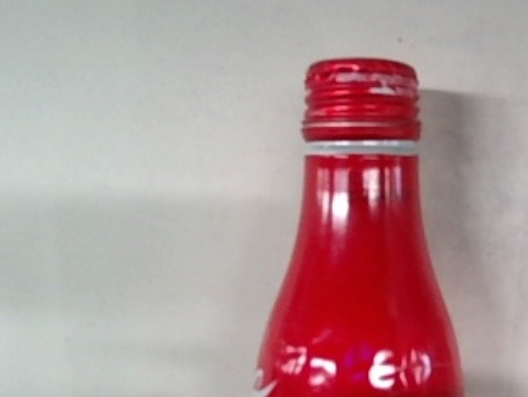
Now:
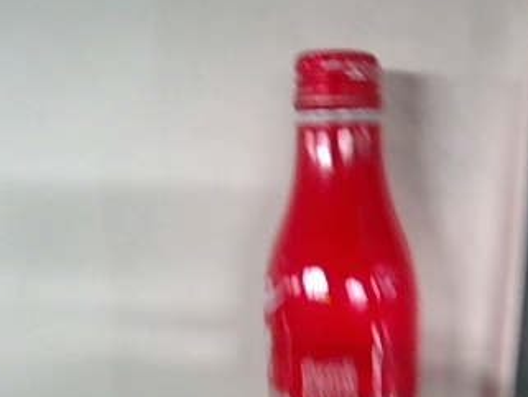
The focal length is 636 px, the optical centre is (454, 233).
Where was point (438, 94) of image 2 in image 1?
[496, 121]
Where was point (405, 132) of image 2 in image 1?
[452, 168]
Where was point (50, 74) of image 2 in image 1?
[0, 83]
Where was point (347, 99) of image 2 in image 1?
[375, 125]
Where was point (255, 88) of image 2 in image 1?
[261, 106]
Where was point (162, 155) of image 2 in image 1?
[138, 189]
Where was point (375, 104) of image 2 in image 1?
[413, 132]
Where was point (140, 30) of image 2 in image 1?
[116, 29]
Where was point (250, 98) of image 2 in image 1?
[254, 119]
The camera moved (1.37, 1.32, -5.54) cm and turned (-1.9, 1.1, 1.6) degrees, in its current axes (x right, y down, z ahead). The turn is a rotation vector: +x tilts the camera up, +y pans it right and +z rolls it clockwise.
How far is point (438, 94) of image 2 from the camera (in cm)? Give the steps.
Match in image 1: (496, 121)
Lens distortion: small
Without the rotation = (496, 121) rotated by (1.9, -1.1, -1.6) degrees = (481, 98)
Parallax in x = 481 − 438 = 43 px
Pixels from centre = 481 − 454 = 27 px
Depth = (focal length × move right − pixels from centre × move ahead) / parallax = (636 × 1.37 − 27 × (-5.54)) / 43 = (871.32 − (-149.58)) / 43 = 1020.9 / 43 = 23.7 cm
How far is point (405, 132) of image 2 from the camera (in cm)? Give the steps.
Match in image 1: (452, 168)
Lens distortion: small
Without the rotation = (452, 168) rotated by (1.9, -1.1, -1.6) degrees = (438, 147)
Parallax in x = 438 − 405 = 33 px
Pixels from centre = 438 − 454 = -16 px
Depth = (focal length × move right − pixels from centre × move ahead) / parallax = (636 × 1.37 − (-16) × (-5.54)) / 33 = (871.32 − 88.64) / 33 = 782.68 / 33 = 23.7 cm
